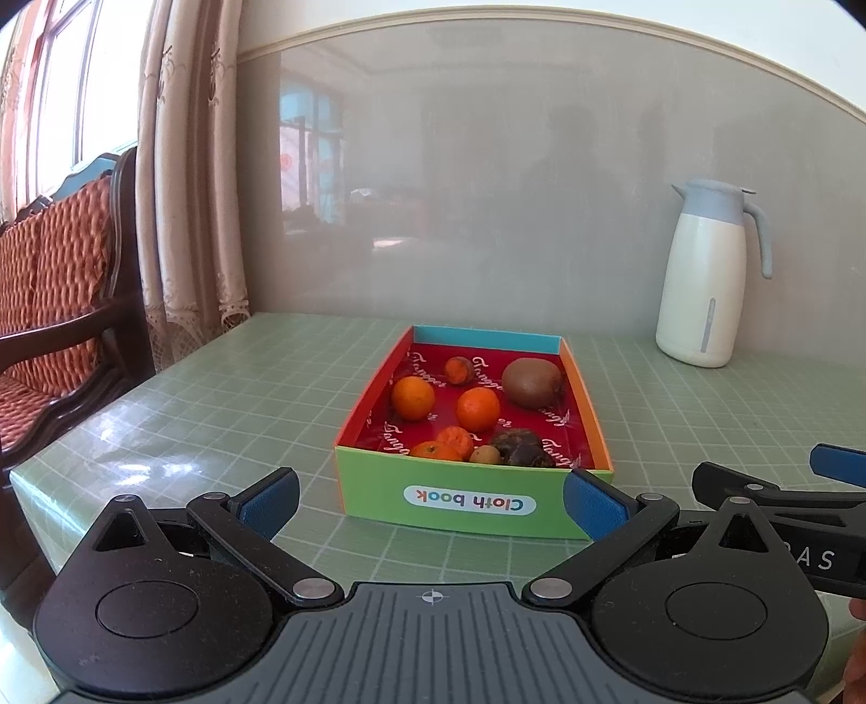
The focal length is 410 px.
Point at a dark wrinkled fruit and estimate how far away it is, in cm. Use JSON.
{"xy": [527, 455], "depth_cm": 26.0}
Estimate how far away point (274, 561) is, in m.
0.07
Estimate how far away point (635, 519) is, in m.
0.08
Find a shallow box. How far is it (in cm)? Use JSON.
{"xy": [386, 485], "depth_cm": 23.0}
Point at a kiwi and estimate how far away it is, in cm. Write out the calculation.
Position in the image: (530, 382)
Endpoints: (502, 383), (562, 383)
Span in pixels = 562 − 502 = 60 px
Real span ≈ 5.7 cm
Distance from the camera = focal length × real span ÷ span in pixels = 410 × 5.7 ÷ 60 = 39.0 cm
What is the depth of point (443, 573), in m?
0.21
